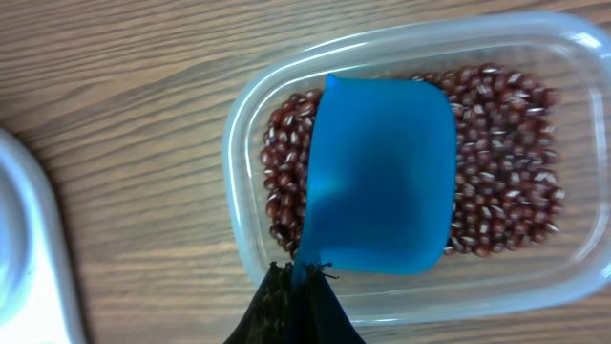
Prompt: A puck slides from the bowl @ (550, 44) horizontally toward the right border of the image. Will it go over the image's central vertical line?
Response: no

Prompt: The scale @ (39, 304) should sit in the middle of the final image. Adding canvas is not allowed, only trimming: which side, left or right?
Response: right

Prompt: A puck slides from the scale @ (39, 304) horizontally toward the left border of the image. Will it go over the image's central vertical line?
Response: no

